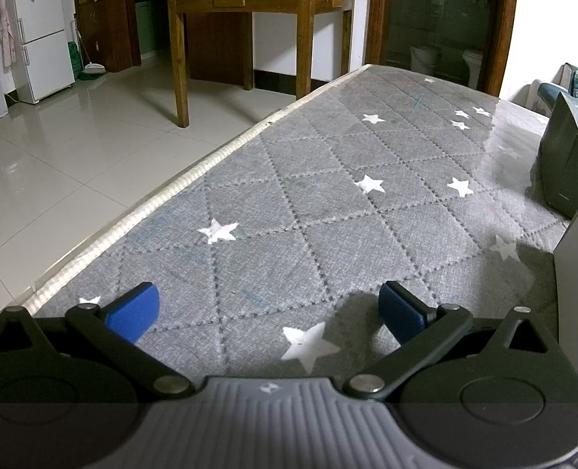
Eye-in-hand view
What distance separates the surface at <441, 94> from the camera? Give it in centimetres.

Looks like 41.4 centimetres.

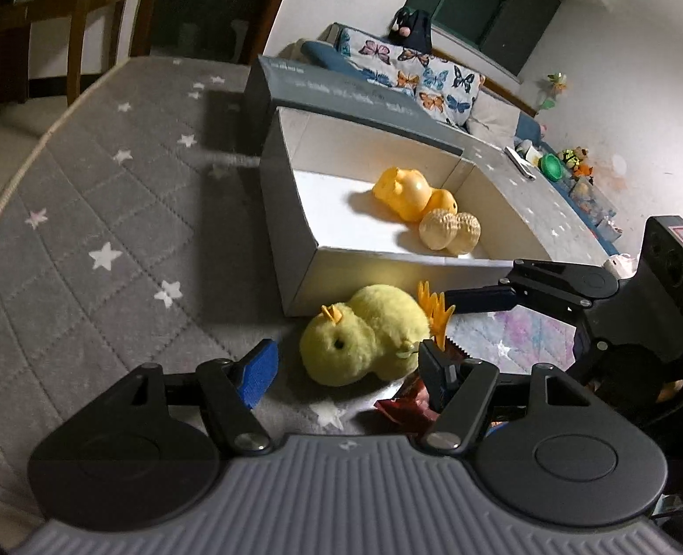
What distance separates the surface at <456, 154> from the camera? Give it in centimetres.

Looks like 41.3 centimetres.

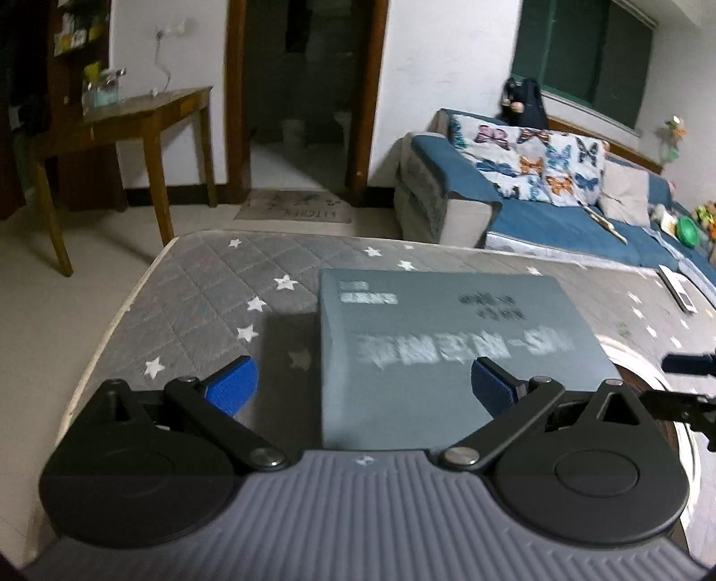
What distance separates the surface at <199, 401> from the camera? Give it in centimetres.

Looks like 7.7 centimetres.

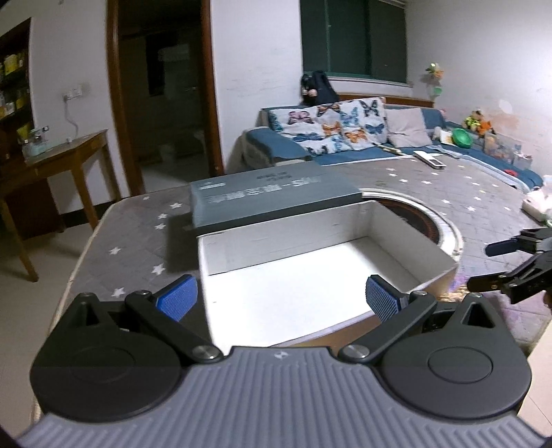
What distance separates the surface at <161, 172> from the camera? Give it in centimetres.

Looks like 293.9 centimetres.

